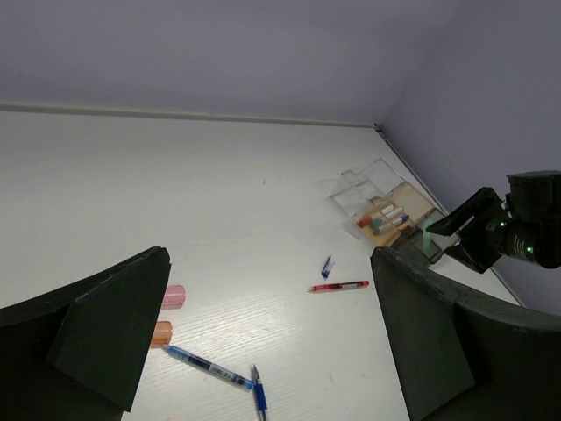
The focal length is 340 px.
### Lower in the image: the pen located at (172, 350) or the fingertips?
The pen located at (172, 350)

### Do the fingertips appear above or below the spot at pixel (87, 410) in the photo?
Above

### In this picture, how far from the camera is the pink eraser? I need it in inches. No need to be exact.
17 inches

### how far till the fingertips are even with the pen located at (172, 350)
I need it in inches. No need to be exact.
2 inches

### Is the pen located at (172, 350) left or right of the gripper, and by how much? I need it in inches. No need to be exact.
Left 5 inches

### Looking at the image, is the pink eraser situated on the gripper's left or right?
Left

